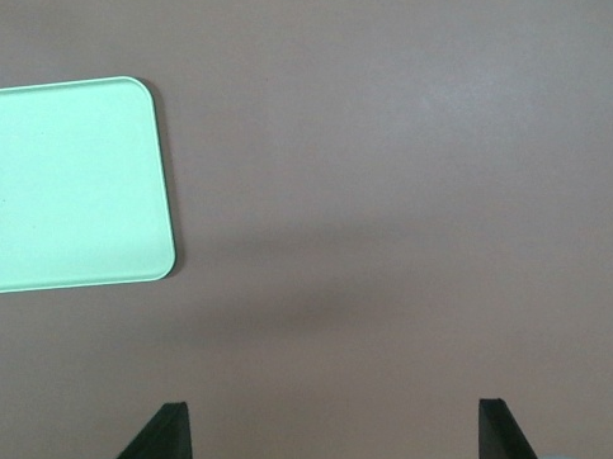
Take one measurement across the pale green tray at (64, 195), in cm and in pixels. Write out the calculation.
True span: about 26.8 cm
Edge pixels: (51, 84), (67, 286)
Span in the image = sqrt((67 - 51)^2 + (286 - 84)^2) = 203 px
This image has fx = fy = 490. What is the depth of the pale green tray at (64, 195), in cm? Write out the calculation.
Depth = focal length * true span / span in the image = 490 * 26.8 / 203 = 64.7 cm
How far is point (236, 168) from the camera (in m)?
0.64
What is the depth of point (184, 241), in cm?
65.6
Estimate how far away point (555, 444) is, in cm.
68.2
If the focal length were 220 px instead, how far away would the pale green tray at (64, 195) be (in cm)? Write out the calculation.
Depth = focal length * true span / span in the image = 220 * 26.8 / 203 = 29.0 cm
